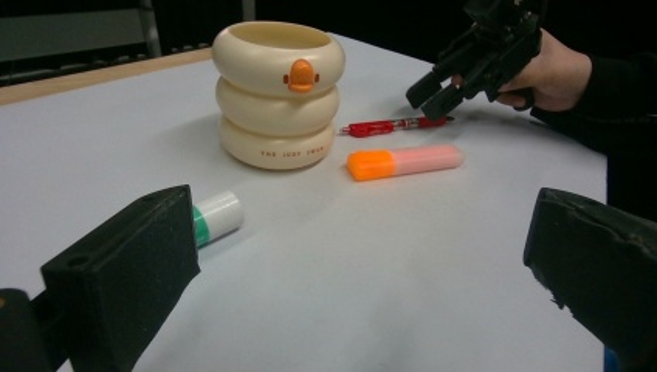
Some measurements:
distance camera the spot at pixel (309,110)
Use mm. 254
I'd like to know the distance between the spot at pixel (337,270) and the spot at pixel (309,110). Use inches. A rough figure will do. 5
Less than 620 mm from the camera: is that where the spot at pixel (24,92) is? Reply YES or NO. YES
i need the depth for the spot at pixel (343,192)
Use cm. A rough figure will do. 27
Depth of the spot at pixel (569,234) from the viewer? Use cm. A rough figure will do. 7
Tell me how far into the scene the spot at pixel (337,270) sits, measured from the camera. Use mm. 211
